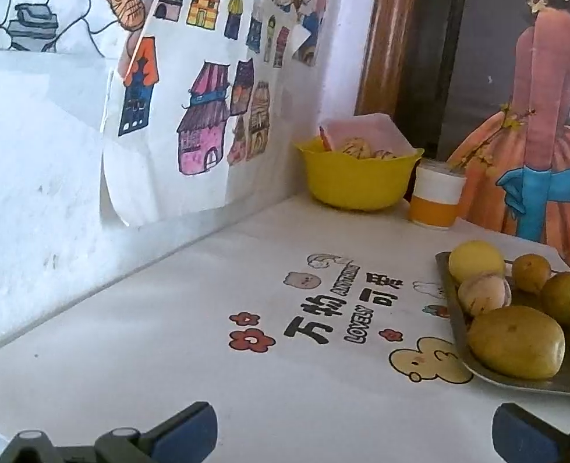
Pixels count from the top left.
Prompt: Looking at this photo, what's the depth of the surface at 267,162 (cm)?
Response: 61cm

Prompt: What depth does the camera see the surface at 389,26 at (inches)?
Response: 29in

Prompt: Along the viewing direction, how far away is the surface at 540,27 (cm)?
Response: 82cm

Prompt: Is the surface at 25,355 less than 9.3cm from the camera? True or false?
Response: false

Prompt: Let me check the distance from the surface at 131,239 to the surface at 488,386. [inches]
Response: 12in

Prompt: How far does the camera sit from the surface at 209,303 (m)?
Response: 0.33m

